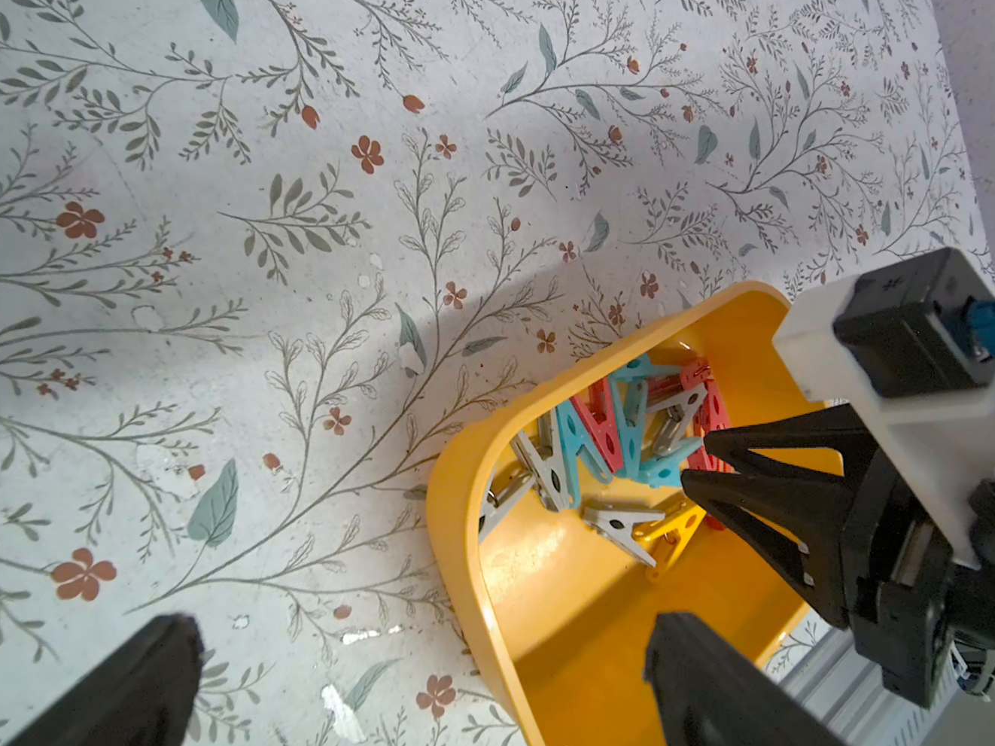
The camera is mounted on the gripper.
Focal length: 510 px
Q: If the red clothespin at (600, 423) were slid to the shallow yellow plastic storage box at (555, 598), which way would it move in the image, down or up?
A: Down
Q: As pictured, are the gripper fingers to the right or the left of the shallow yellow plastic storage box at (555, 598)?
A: Left
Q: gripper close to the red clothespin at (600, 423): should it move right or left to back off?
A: Left
